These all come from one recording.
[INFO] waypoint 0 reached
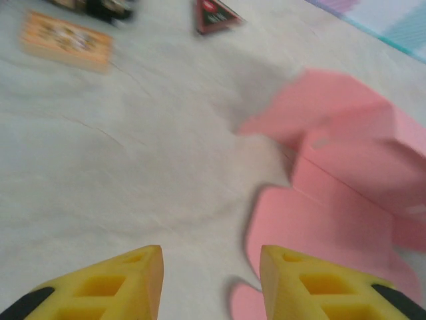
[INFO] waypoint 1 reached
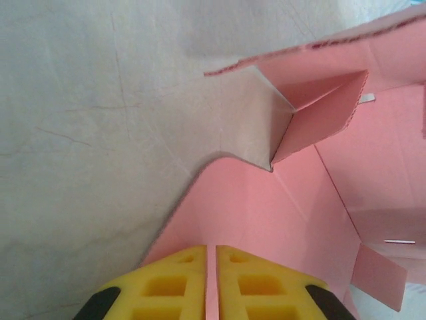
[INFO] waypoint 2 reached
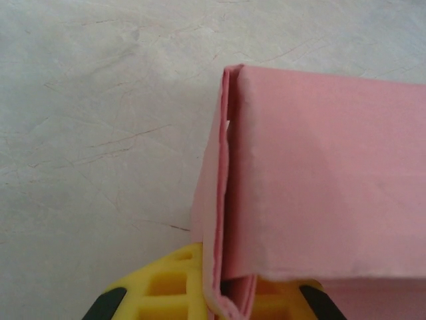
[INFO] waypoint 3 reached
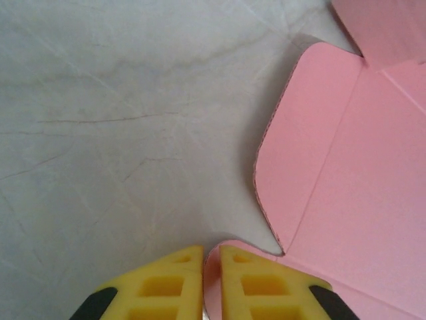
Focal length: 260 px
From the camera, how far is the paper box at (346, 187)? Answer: 12.3 cm
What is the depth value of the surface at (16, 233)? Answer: 7.4 cm
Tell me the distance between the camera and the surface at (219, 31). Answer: 9.6 cm
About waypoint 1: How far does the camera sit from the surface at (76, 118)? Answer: 6.9 cm
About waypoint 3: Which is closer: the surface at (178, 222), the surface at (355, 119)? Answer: the surface at (178, 222)
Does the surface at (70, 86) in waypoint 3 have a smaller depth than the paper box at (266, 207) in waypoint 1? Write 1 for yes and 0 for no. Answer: 1
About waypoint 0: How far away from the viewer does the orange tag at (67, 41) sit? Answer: 20.4 cm
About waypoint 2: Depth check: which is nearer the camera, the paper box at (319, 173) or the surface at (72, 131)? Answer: the paper box at (319, 173)
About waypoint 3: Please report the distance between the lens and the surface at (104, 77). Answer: 8.2 cm
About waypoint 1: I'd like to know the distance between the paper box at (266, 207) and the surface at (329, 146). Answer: 5.8 cm
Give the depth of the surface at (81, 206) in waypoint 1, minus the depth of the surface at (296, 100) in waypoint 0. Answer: -13.3 cm
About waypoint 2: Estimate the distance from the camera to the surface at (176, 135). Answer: 15.5 cm
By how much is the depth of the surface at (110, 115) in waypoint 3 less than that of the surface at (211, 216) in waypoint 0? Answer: 13.7 cm
